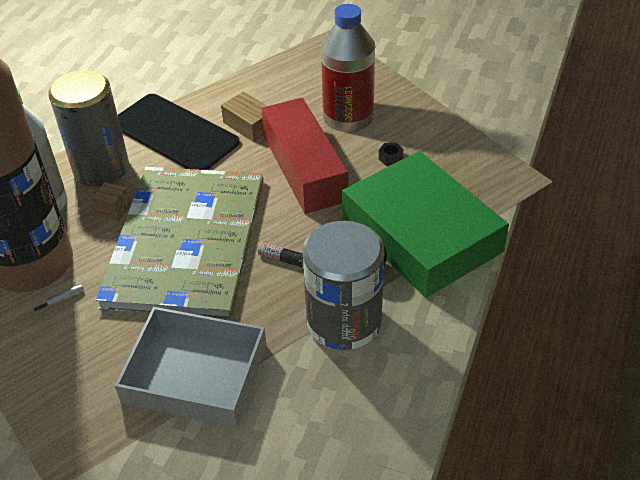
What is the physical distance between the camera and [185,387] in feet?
2.65

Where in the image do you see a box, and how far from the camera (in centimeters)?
(426,222), 89.1 centimeters

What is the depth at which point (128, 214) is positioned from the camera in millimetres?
953

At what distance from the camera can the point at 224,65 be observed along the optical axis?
45.89 inches

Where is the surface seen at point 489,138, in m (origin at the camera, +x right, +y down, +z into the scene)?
(0.204, -0.122, 1.046)

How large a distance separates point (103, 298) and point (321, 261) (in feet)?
0.80

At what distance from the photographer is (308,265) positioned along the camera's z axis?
770 mm

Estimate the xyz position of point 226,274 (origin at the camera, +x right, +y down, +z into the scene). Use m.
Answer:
(-0.096, 0.035, 0.889)

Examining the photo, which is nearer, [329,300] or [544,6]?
[329,300]

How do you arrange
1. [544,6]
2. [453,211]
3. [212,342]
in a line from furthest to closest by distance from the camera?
[544,6] > [453,211] > [212,342]

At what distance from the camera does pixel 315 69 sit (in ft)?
3.78

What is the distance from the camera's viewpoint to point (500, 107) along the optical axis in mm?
1087

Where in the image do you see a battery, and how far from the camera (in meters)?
(280, 254), 0.908 meters

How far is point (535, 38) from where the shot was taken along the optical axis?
118.9 cm

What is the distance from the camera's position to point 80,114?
0.92 metres

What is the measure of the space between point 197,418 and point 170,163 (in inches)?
14.09

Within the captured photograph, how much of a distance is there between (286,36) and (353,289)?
555 millimetres

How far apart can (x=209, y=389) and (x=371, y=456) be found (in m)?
0.16

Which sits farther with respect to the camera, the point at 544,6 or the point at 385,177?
the point at 544,6
